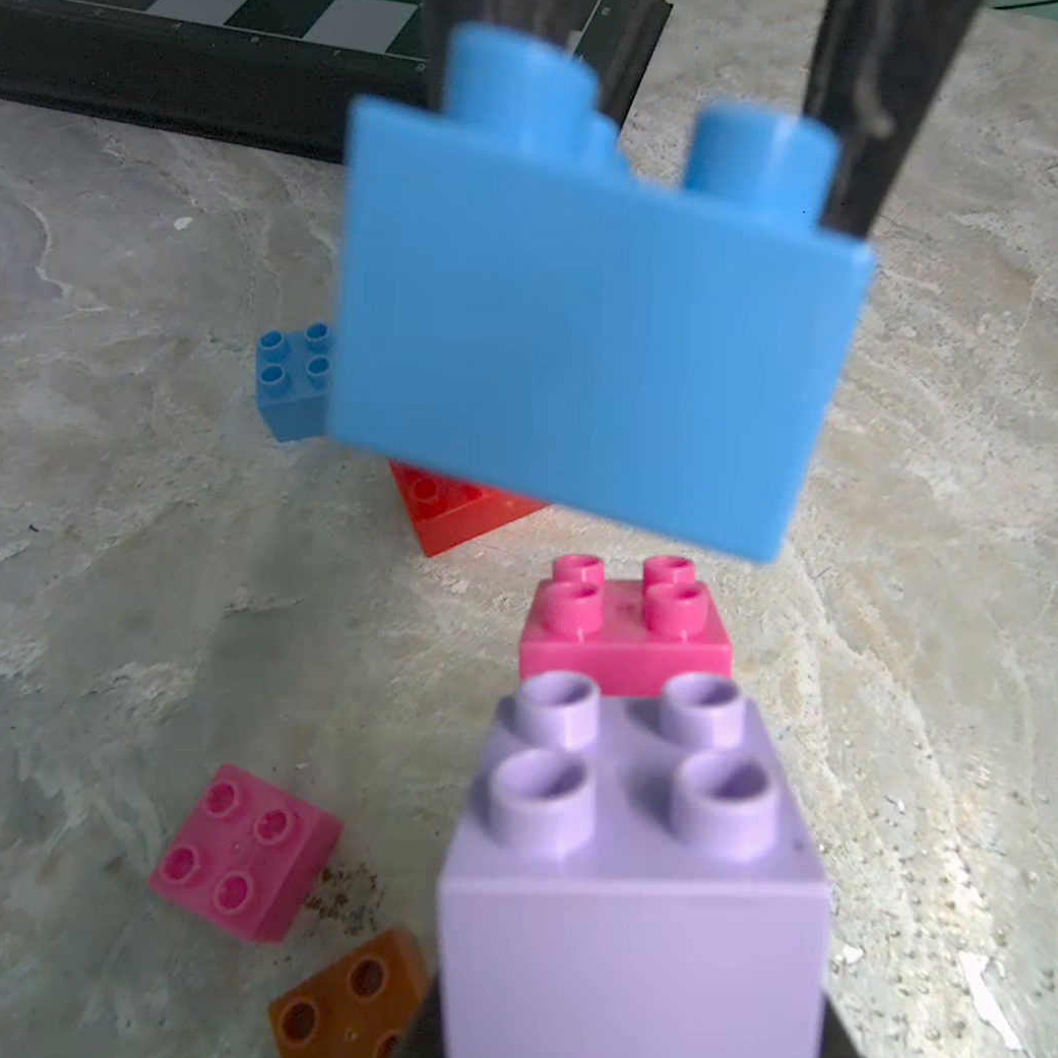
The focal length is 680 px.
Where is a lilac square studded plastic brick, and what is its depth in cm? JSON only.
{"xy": [635, 895], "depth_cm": 5.1}
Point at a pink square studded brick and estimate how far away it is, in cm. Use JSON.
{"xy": [626, 632], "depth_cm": 9.0}
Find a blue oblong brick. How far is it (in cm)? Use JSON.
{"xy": [594, 336], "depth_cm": 5.3}
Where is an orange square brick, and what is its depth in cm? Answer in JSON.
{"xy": [345, 1034], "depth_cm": 15.5}
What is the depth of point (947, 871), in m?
0.188
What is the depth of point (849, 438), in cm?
25.7
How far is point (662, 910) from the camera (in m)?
0.052
